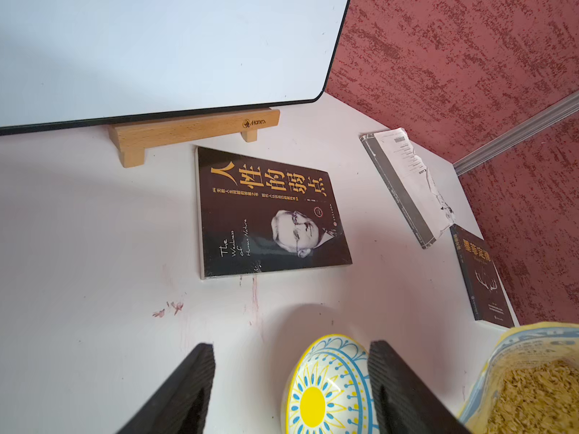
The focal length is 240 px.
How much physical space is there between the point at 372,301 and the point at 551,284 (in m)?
0.60

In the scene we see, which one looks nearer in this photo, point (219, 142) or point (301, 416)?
point (301, 416)

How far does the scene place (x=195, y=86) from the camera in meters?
0.24

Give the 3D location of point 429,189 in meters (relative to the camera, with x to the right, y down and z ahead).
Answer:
(0.335, -0.062, 0.582)

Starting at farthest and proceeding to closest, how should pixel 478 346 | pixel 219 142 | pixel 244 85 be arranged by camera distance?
pixel 478 346 > pixel 219 142 > pixel 244 85

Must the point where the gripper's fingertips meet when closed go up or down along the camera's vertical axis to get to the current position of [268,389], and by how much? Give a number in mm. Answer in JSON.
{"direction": "down", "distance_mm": 110}

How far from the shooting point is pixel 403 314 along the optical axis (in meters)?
0.39

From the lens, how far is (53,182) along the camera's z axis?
21.4 centimetres

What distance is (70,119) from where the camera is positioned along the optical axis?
188 mm

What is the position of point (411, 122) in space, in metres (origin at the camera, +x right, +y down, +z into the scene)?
(0.332, -0.240, 0.656)

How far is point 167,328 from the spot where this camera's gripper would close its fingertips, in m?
0.17

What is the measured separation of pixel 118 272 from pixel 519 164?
975 mm

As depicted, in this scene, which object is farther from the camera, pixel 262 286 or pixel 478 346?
pixel 478 346

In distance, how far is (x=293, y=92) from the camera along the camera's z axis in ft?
1.15

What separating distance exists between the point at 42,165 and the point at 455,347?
0.61 m

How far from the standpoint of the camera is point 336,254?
1.125 feet

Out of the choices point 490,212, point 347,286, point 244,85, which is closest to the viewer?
point 244,85

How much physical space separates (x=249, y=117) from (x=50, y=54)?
0.17 meters

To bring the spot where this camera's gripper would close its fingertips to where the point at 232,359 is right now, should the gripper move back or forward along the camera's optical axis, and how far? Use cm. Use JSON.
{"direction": "forward", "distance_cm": 14.0}

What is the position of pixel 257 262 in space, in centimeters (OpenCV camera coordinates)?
(-3.5, 4.7, 27.4)

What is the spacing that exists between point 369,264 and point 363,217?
8.2 cm

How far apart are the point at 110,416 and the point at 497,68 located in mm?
820

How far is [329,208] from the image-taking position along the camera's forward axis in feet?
1.21

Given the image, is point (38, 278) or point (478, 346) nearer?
point (38, 278)

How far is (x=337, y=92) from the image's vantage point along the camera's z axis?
0.56 m

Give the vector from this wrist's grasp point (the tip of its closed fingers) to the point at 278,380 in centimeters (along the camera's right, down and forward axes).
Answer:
(-1.2, 10.7, 15.5)

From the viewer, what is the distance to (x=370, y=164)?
0.51m
